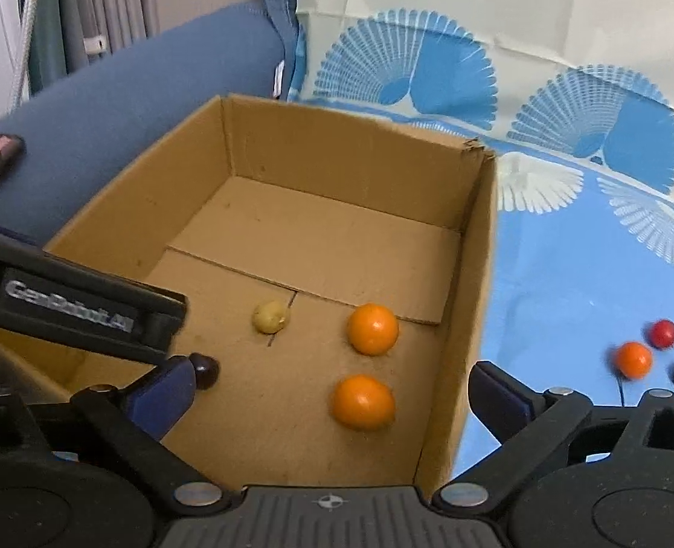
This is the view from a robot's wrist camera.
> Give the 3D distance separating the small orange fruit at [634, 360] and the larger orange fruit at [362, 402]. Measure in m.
0.259 metres
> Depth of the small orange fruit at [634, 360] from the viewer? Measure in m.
0.344 metres
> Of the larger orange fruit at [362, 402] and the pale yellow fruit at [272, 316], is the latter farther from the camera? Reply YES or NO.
YES
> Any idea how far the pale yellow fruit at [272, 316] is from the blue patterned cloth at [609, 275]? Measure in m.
0.375 metres
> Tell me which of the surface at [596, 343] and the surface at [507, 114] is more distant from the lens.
the surface at [507, 114]
